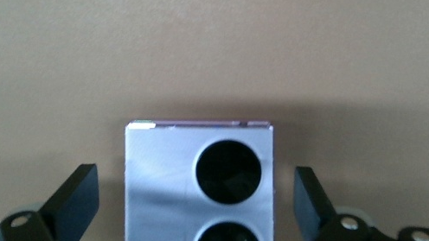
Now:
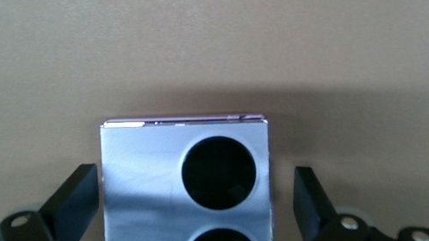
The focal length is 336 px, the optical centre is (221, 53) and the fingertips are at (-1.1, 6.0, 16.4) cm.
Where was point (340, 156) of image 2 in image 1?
[338, 160]
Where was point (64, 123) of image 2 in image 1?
[91, 123]
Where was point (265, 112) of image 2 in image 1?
[270, 120]
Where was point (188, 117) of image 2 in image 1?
[203, 122]
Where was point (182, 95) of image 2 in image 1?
[197, 102]
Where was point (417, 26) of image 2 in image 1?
[408, 48]
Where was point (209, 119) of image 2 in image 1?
[221, 124]
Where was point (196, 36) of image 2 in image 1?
[212, 50]
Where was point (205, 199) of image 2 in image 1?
[215, 195]
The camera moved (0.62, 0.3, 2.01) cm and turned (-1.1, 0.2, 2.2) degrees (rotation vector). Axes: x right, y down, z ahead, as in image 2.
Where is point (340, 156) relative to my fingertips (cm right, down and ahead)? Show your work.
Same point in image 1: (338, 160)
Lens distortion: small
With the camera's turn undone = (338, 160) rotated by (1.1, -0.2, -2.2) degrees = (340, 148)
Parallax in y = 148 − 156 = -8 px, too small to triangulate
Depth ≈ 15.9 cm
Right of the camera = (x − centre x) × depth / focal length = (340 − 221) × 15.9 / 336 = 5.6 cm
Down from the camera = (y − centre y) × depth / focal length = (156 − 53) × 15.9 / 336 = 4.9 cm
From the fingertips = (right, down, depth) − fingertips = (5.6, 4.9, 15.9) − (-1.1, 6.0, 16.4) = (6.7, -1.1, -0.5) cm
Is that point where the fingertips would close? no
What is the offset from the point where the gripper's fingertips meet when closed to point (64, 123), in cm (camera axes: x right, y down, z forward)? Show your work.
Same point in image 1: (91, 123)
Lens distortion: small
With the camera's turn undone = (91, 123) rotated by (1.1, -0.2, -2.2) degrees = (93, 121)
Parallax in x = 93 − 64 = 29 px
Pixels from centre = 93 − 221 = -128 px
Depth = (focal length × move right − pixels from centre × move ahead) / parallax = (336 × 0.62 − (-128) × 2.01) / 29 = (208.32 − (-257.28)) / 29 = 465.6 / 29 = 16.1 cm
Right of the camera = (x − centre x) × depth / focal length = (64 − 221) × 16.1 / 336 = -7.5 cm
Down from the camera = (y − centre y) × depth / focal length = (123 − 53) × 16.1 / 336 = 3.4 cm
From the fingertips = (right, down, depth) − fingertips = (-7.5, 3.4, 16.1) − (-1.1, 6.0, 16.4) = (-6.4, -2.6, -0.3) cm
Is that point where the fingertips would close? no
